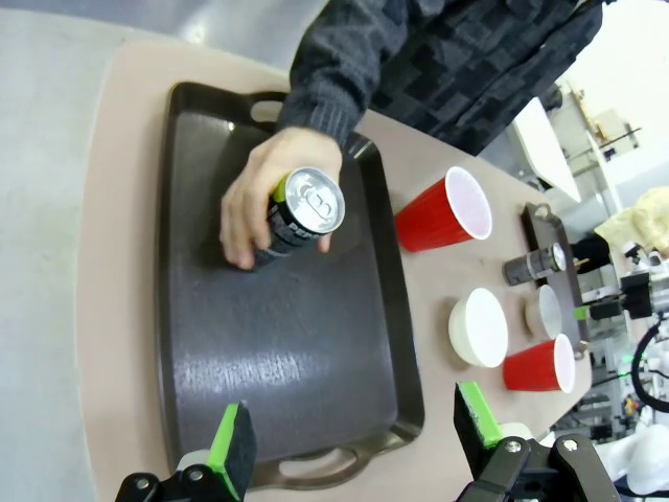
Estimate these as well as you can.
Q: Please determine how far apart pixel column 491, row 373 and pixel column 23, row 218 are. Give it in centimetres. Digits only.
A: 65
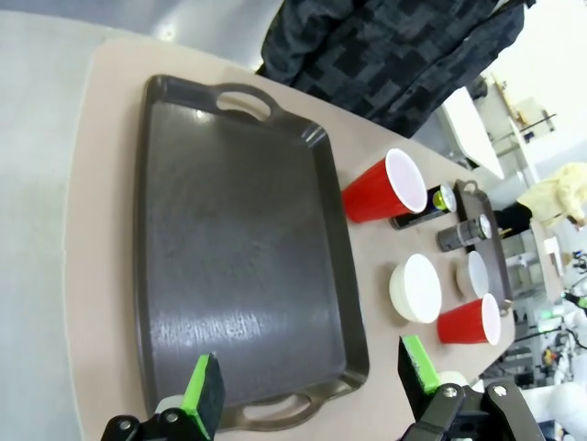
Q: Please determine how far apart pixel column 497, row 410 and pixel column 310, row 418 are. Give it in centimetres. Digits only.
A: 33
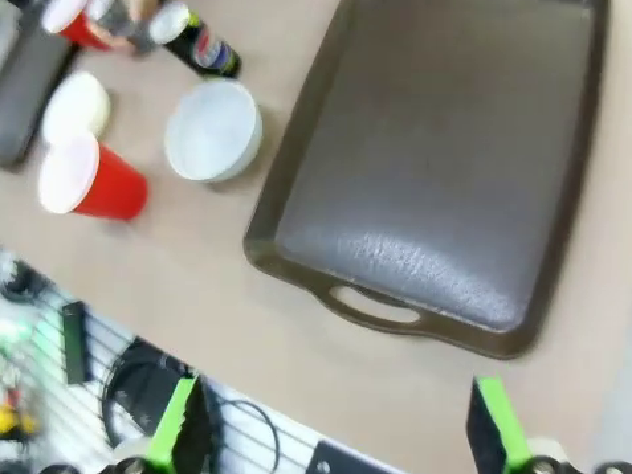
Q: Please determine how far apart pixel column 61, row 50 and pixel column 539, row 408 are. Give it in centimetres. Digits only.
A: 87
